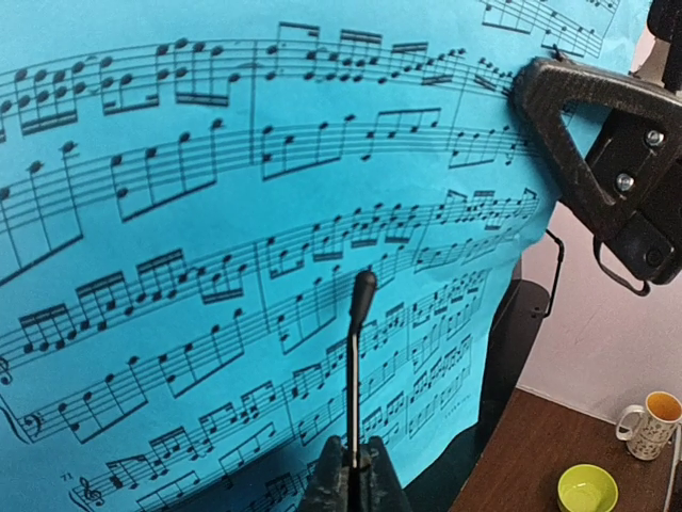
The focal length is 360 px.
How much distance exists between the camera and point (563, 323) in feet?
2.299

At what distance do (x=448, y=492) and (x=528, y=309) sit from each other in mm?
183

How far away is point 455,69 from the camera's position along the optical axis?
6.8cm

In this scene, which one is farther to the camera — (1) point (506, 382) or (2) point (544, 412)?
(2) point (544, 412)

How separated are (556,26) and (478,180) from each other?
5.0 cm

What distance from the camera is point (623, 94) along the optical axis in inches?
3.10

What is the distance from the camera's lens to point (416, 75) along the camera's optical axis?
0.211ft

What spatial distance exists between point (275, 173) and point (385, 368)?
0.259 ft

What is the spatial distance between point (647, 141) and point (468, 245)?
0.078 meters

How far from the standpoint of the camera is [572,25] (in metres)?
0.070

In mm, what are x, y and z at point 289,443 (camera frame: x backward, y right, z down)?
(-103, -19, 56)

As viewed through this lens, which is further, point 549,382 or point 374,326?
point 549,382

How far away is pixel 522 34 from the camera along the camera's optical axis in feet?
0.227

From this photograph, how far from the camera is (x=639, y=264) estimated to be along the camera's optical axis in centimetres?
10.8

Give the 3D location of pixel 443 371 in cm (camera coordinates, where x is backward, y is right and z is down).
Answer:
(-14.0, 3.8, 4.3)

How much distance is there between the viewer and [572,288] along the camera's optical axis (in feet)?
2.174

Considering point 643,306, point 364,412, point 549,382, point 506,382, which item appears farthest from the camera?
point 549,382

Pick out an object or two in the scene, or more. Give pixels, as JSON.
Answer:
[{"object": "spotted white mug", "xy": [648, 421]}]
